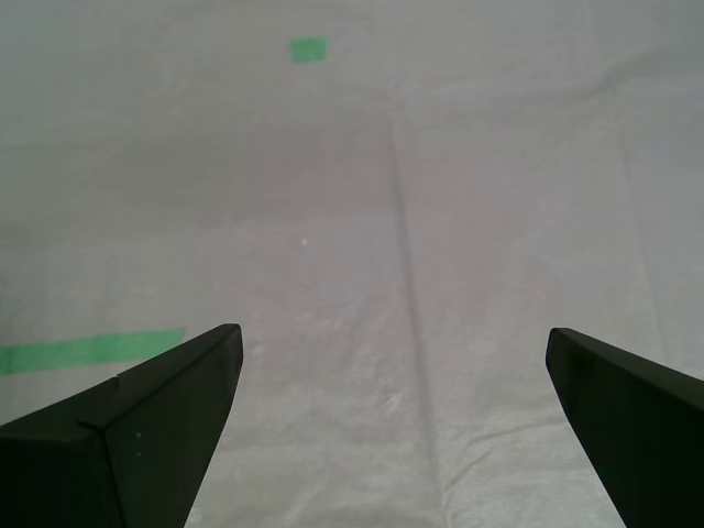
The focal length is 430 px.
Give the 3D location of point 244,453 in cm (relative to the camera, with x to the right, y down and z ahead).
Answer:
(-7.6, 12.4, 27.9)

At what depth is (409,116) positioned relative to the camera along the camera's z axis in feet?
1.046

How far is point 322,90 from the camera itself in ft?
1.052

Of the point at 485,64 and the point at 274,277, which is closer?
the point at 274,277

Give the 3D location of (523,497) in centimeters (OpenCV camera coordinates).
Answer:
(10.7, 15.2, 27.6)

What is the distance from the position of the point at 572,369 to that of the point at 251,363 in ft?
0.764

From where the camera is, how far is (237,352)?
0.103 meters

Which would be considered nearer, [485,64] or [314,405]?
[314,405]

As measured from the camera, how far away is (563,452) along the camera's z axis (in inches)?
11.09

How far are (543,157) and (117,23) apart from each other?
0.343m

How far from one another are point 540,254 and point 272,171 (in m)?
0.203

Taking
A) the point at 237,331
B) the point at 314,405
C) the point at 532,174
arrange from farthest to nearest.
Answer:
the point at 532,174
the point at 314,405
the point at 237,331

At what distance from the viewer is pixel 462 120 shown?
0.319 m

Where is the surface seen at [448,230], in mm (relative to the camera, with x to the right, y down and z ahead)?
(64, -25, 305)

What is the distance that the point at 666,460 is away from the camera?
71 mm

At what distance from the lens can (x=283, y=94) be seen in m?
0.320

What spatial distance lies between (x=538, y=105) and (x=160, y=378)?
33.3 cm

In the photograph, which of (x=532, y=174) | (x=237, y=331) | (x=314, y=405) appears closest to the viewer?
(x=237, y=331)

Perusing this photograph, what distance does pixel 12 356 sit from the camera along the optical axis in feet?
0.943

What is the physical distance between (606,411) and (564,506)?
0.806 ft

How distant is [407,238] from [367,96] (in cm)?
11.3

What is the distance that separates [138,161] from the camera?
0.310 metres
